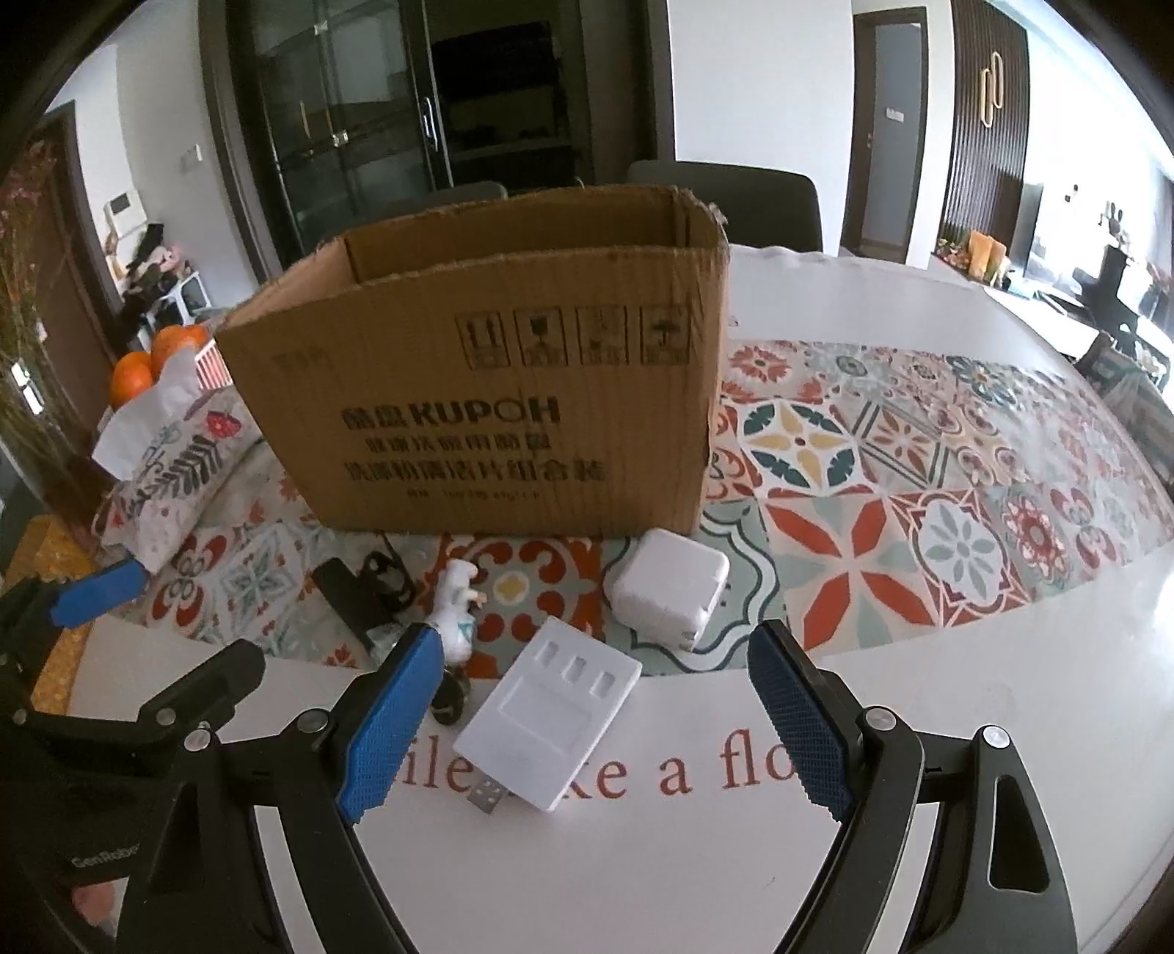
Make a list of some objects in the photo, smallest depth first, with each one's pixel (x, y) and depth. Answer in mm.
- cardboard box: [547, 362]; 159 mm
- white cube charger: [671, 585]; 188 mm
- white figurine: [450, 616]; 191 mm
- black cable: [387, 575]; 215 mm
- black chair: [483, 190]; 559 mm
- black chair: [761, 208]; 643 mm

